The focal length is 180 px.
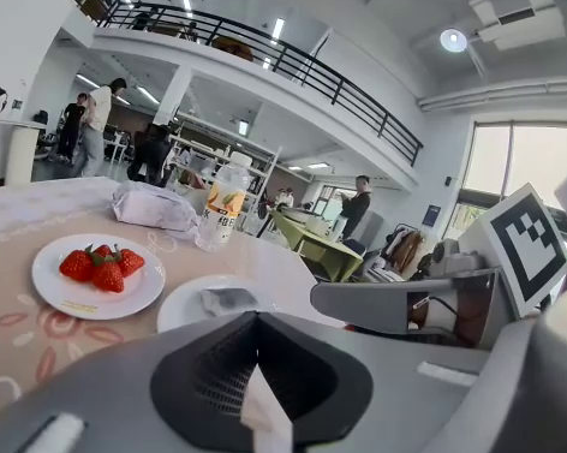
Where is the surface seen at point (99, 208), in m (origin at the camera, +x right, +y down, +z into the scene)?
(-0.362, -0.036, 0.250)

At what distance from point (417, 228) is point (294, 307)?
4.32 meters

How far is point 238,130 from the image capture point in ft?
14.87

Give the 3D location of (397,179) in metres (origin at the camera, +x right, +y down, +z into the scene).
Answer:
(2.563, -1.031, 3.759)

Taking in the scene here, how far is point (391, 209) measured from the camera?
14.002 ft

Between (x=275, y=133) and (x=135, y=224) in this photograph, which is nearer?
(x=135, y=224)

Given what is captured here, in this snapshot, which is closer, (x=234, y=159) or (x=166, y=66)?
(x=234, y=159)

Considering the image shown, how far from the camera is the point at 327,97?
3056 millimetres

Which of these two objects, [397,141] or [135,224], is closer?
[135,224]

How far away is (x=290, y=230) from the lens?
4.940 feet

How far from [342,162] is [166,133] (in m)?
3.94

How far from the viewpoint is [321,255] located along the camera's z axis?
1.96 meters

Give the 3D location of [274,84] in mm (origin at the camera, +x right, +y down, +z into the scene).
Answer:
(-83, -2332, 2535)

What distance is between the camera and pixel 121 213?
0.806ft

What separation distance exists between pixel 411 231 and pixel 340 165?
2.32 metres

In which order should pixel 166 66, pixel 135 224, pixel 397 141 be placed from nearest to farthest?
pixel 135 224 < pixel 166 66 < pixel 397 141

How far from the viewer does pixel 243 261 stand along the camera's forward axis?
0.36m

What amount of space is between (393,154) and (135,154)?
4563 millimetres

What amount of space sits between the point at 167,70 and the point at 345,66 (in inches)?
135.26

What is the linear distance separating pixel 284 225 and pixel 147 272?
1475mm

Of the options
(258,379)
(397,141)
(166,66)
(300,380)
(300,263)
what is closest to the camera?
(300,380)

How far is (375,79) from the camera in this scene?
10.474 ft

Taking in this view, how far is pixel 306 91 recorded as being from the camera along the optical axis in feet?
8.86
